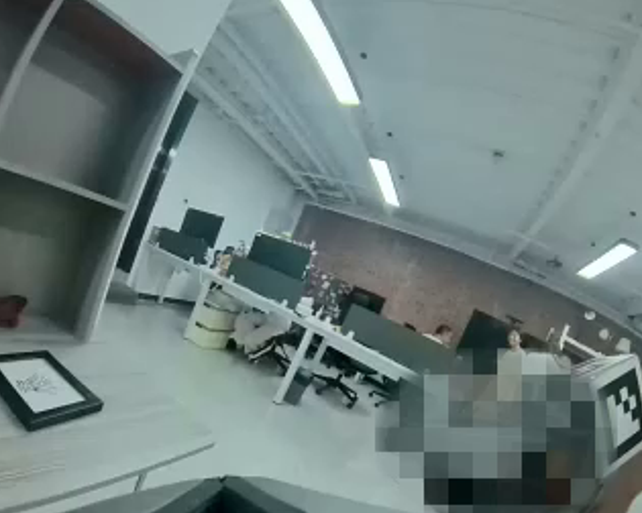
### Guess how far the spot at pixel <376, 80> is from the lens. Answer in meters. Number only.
2.590

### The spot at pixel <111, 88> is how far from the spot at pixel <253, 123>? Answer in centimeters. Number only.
373.4

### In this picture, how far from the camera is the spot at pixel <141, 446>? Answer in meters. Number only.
0.279

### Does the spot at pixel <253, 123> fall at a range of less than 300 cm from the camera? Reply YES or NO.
NO

